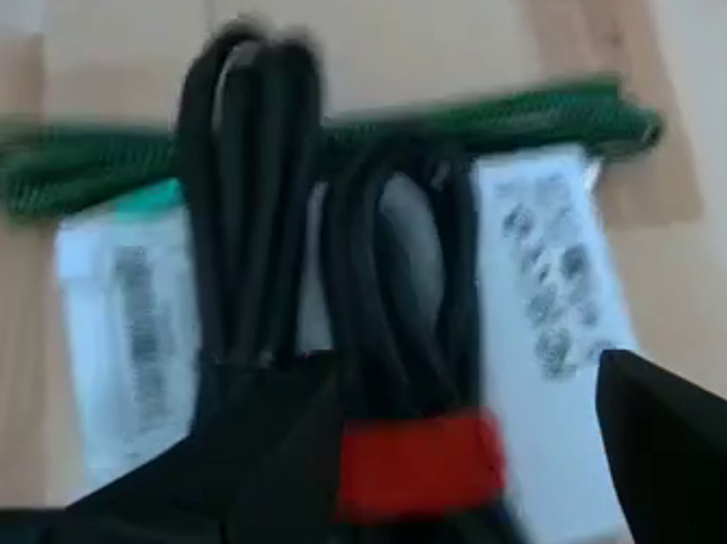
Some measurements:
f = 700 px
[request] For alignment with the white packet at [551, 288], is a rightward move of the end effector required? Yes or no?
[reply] Yes.
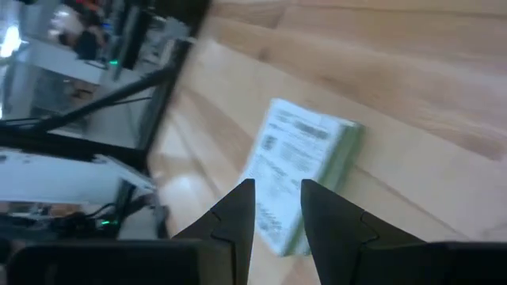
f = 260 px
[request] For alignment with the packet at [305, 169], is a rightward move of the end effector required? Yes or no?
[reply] Yes.
